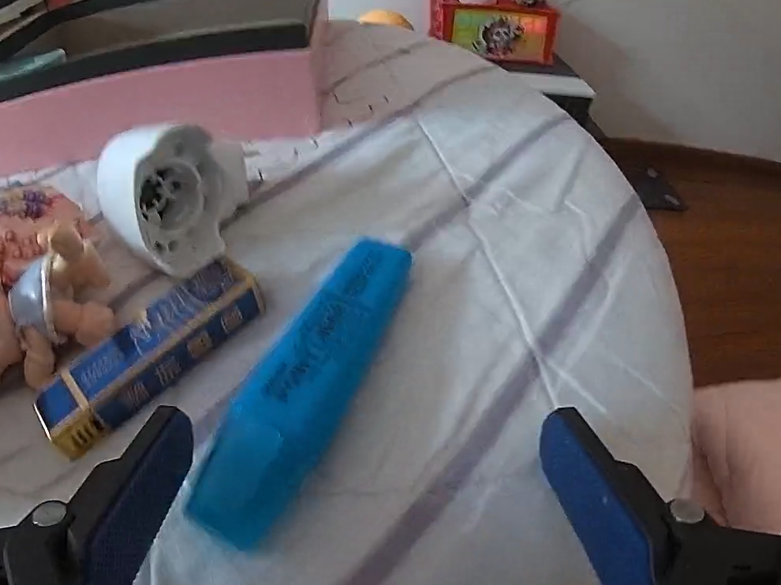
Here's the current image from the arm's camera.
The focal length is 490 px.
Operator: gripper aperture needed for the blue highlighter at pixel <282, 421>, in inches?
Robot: approximately 1.0 inches
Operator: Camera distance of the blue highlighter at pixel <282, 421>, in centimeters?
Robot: approximately 11.1 centimeters
